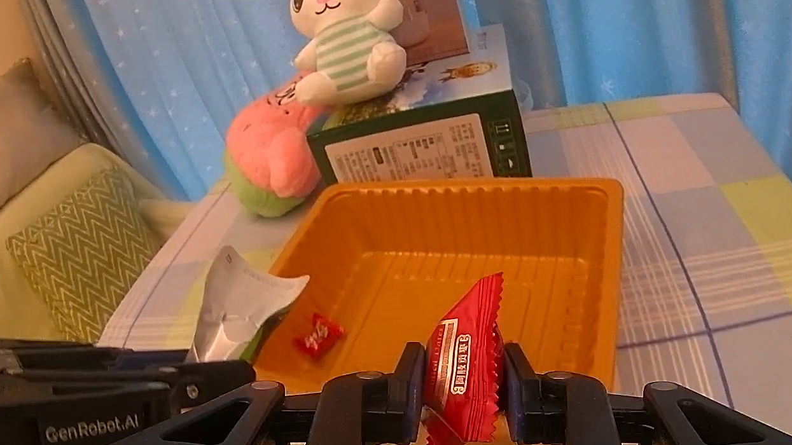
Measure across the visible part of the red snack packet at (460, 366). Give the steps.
Real size: about 1.9 cm
Opposite edges: (427, 364), (500, 369)
Apparent size = sqrt((500 - 427)^2 + (369 - 364)^2) = 73 px
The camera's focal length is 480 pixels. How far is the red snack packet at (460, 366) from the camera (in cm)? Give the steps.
Distance from the camera = focal length * real size / apparent size = 480 * 1.9 / 73 = 12.5 cm
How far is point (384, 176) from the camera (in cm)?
45.4
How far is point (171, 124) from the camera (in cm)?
112.6
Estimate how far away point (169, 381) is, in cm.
14.3
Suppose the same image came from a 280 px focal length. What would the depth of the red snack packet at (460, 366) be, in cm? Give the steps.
Distance from the camera = focal length * real size / apparent size = 280 * 1.9 / 73 = 7.3 cm
